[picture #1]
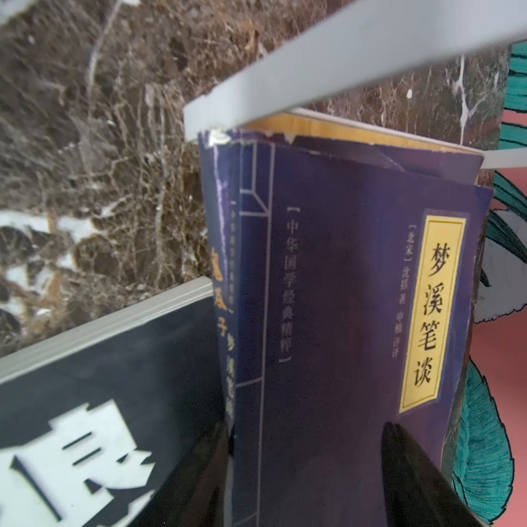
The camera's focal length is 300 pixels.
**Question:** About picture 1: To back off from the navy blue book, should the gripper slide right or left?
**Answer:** left

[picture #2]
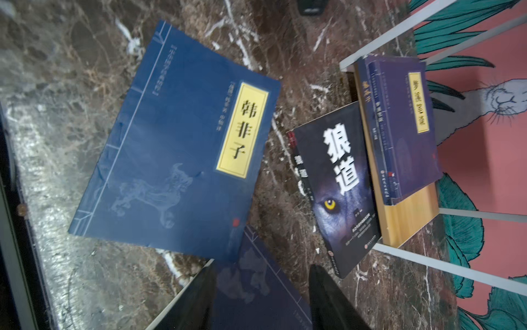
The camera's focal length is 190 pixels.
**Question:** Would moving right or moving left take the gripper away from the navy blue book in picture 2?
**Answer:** right

